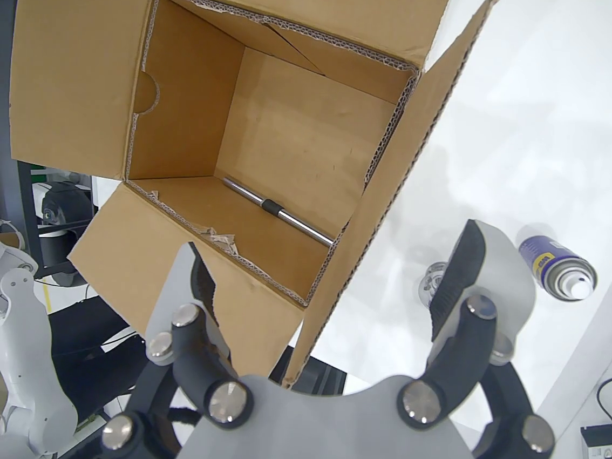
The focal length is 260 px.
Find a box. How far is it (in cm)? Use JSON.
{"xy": [302, 106], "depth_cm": 38.2}
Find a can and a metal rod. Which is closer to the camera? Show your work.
Can: at (559, 267), depth ~ 22.4 cm
Metal rod: at (277, 210), depth ~ 41.3 cm
Compare the depths: 22.4 < 41.3
Closer to the camera: can
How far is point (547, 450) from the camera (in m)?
0.063
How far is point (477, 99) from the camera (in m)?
0.300
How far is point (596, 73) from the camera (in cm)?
24.8
